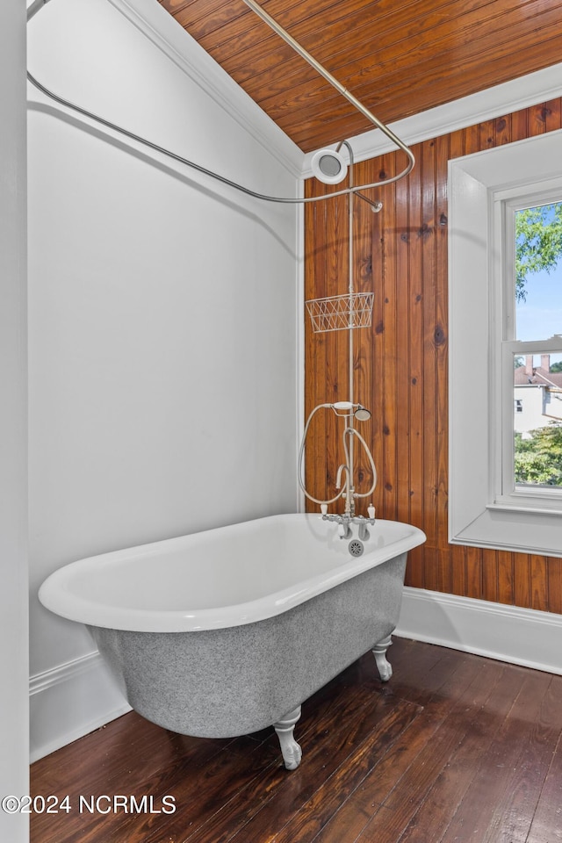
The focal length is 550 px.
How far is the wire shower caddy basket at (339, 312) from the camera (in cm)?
298.4
